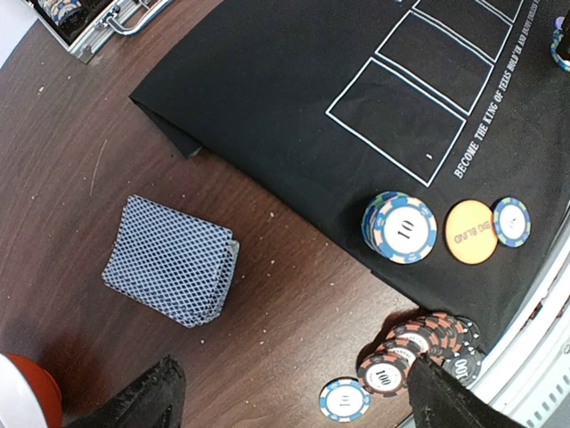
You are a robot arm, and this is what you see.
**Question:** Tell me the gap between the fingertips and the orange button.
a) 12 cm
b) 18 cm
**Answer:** b) 18 cm

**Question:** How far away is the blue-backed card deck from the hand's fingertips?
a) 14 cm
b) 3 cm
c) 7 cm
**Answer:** a) 14 cm

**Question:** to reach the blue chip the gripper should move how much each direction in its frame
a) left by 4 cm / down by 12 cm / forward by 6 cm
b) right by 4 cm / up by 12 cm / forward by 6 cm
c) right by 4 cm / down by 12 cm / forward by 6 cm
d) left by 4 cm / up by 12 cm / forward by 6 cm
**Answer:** c) right by 4 cm / down by 12 cm / forward by 6 cm

